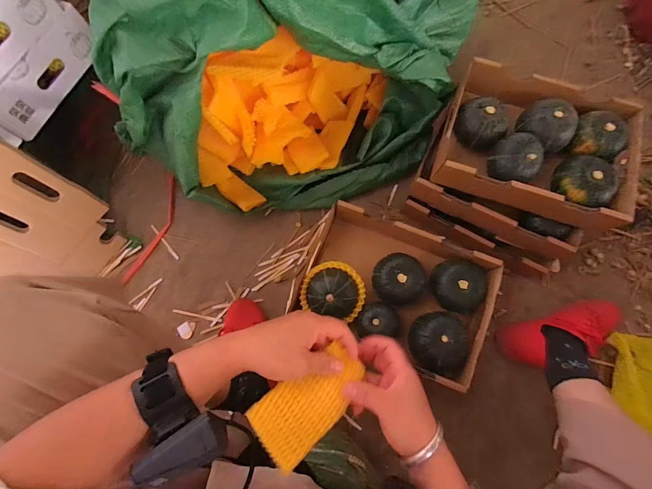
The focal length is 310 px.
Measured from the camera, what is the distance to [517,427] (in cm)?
60.3

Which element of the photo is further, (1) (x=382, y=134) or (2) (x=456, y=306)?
(1) (x=382, y=134)

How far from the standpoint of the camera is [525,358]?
0.62m

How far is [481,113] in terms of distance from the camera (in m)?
0.53

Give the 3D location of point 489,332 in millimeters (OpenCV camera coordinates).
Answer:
(352, 190, 669)

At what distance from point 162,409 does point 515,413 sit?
650 mm

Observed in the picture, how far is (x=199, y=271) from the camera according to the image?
26.76 inches

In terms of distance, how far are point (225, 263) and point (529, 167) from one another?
1.974ft

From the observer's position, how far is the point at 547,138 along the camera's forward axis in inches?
20.92

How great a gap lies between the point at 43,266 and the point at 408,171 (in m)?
0.79

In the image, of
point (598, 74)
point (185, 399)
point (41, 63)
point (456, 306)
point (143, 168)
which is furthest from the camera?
point (598, 74)

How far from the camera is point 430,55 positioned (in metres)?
0.54

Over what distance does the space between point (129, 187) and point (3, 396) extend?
1.823ft

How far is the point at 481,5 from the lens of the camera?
2.891ft

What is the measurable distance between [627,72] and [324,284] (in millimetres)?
1043

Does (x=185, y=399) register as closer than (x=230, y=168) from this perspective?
Yes

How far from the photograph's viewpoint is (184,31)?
41.1cm

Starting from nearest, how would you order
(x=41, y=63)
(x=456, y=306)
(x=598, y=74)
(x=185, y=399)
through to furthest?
(x=185, y=399)
(x=456, y=306)
(x=41, y=63)
(x=598, y=74)

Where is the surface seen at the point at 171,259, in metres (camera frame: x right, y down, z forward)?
(-0.338, 0.031, 0.684)

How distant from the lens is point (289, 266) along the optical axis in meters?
0.67

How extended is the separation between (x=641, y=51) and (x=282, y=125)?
1.01 m

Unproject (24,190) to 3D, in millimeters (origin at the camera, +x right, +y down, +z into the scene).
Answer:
(-533, -96, 552)

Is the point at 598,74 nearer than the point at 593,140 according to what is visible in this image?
No
